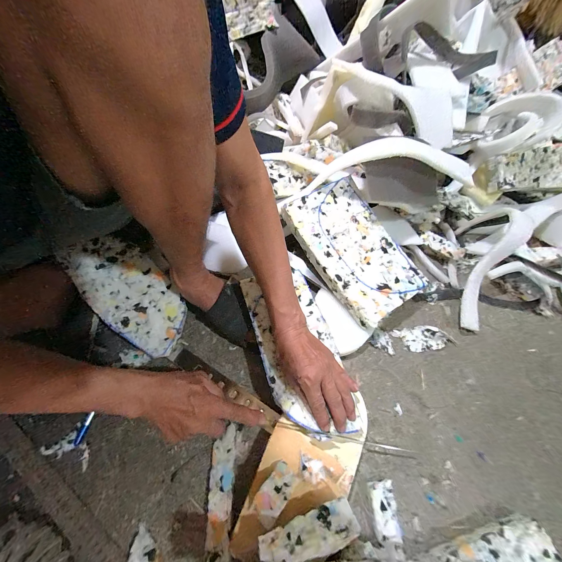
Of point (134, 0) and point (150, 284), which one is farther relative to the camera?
point (150, 284)

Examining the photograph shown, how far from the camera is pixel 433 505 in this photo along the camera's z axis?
327mm

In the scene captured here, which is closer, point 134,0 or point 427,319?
point 134,0

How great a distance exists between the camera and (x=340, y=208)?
487 millimetres

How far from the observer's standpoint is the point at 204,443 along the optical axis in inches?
14.35

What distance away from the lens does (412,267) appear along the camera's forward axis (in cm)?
47.2

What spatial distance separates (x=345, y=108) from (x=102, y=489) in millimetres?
781

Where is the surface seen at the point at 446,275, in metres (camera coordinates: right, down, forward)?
(0.372, -0.013, 0.530)

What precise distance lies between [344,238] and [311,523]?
424mm

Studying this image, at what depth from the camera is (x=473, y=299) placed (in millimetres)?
475

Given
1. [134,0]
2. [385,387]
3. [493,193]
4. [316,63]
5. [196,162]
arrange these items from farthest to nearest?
[316,63] → [493,193] → [385,387] → [196,162] → [134,0]

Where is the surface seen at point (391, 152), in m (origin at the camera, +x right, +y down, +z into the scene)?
(0.228, -0.264, 0.486)

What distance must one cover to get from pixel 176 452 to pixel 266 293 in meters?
0.276

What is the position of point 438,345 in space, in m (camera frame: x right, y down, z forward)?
(0.295, 0.121, 0.444)

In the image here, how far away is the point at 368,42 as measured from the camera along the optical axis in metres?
0.521

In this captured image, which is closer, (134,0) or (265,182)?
(134,0)

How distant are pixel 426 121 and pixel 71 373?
72.1 centimetres

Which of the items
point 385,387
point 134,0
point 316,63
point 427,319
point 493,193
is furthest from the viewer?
point 316,63

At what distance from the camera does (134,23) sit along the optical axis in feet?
0.361

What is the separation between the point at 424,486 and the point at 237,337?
1.159ft

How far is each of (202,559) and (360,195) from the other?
2.046 ft

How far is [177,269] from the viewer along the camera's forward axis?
0.373 m

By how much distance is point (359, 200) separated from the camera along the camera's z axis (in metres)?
0.499
